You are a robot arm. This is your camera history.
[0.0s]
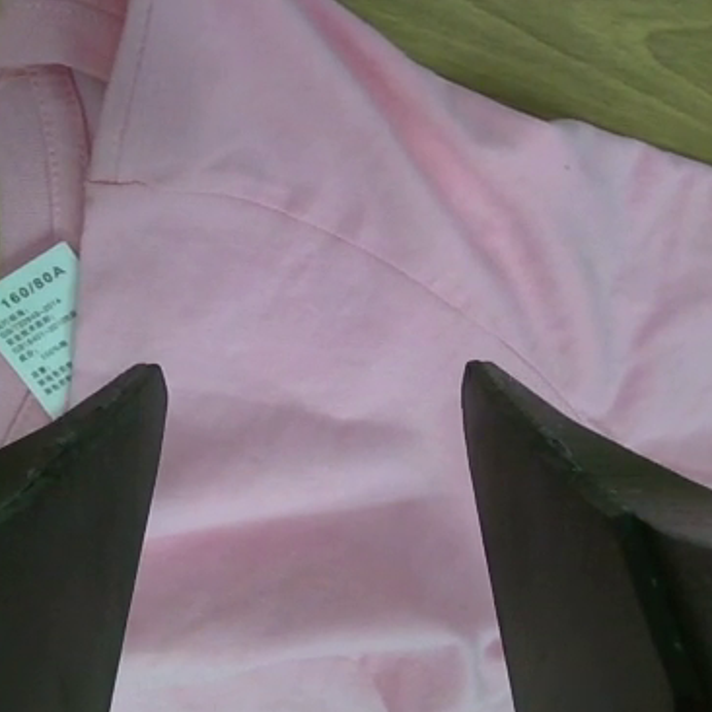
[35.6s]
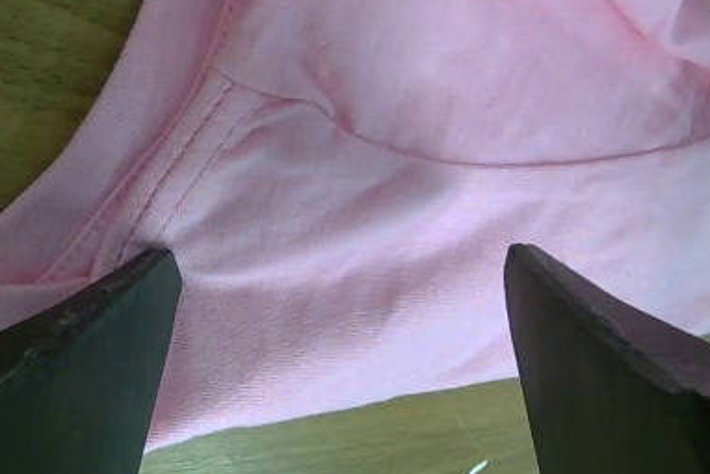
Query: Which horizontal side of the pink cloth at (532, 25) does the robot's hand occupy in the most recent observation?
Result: left
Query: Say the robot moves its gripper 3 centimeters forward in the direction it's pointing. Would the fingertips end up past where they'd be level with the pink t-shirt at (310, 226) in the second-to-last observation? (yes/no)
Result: no
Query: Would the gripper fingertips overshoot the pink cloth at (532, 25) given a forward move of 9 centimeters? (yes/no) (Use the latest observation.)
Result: yes
